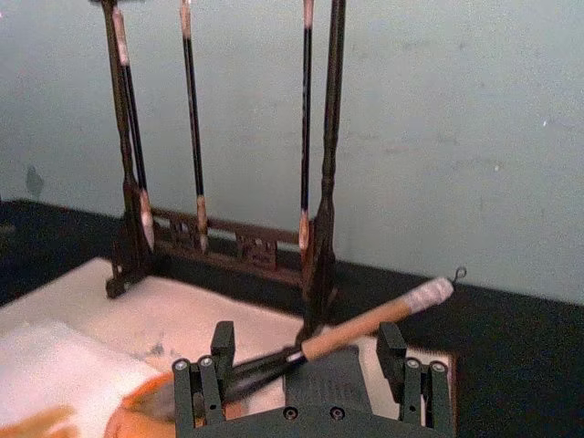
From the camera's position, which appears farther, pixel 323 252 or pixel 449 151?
pixel 449 151

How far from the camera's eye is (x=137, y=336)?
14.87 inches

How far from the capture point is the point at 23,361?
342 millimetres

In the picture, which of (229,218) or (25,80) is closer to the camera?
(229,218)

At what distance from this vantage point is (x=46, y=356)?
0.35 meters

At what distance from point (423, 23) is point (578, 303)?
1.243 feet

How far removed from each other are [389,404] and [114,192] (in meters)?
0.62

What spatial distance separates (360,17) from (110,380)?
0.46 m

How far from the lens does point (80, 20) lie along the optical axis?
58.3 cm

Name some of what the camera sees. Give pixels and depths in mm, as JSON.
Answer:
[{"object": "brush", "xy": [365, 323], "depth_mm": 260}]

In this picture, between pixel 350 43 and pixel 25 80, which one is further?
pixel 25 80

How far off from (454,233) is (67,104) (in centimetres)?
69.9

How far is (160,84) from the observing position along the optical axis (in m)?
0.56

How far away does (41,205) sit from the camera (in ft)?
2.56

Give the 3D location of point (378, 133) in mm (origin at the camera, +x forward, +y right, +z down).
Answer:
(454, 112, -108)

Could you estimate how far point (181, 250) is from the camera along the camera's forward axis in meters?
0.43

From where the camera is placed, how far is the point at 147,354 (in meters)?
0.35

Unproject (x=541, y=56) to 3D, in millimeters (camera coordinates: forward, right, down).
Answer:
(360, 255, -165)
